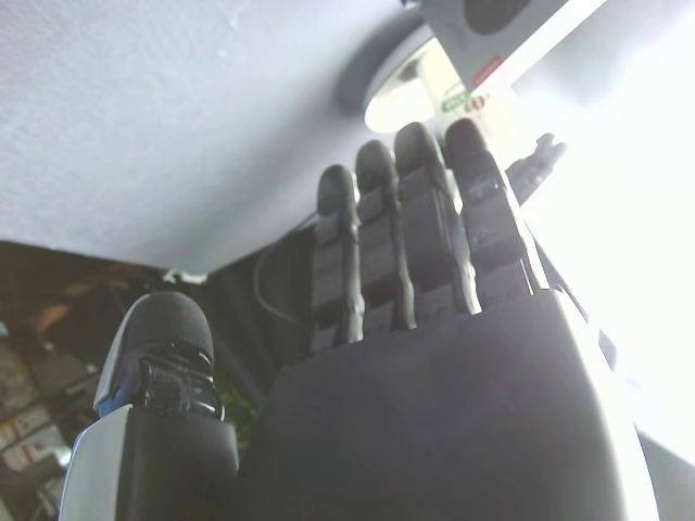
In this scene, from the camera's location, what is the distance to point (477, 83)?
0.658ft

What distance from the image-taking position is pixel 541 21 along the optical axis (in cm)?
17.0
